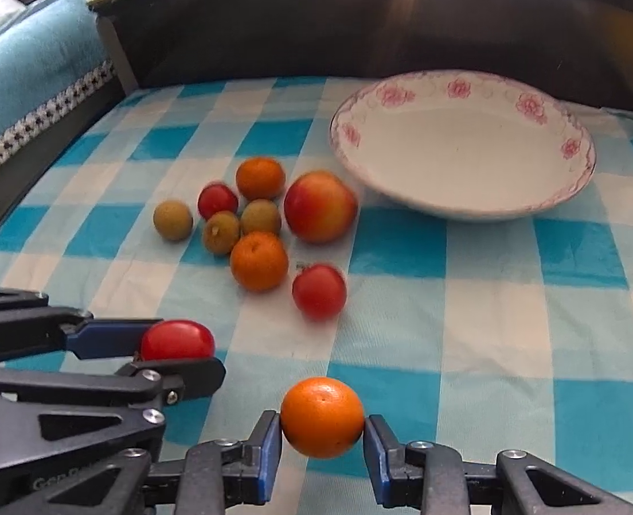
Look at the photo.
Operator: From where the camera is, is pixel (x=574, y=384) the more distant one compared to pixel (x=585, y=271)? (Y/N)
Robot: N.
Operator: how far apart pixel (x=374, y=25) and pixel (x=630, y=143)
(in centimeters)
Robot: 24 cm.
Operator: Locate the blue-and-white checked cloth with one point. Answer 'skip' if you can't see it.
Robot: (x=546, y=327)
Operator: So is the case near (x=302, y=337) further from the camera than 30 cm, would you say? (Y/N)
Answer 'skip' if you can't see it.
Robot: skip
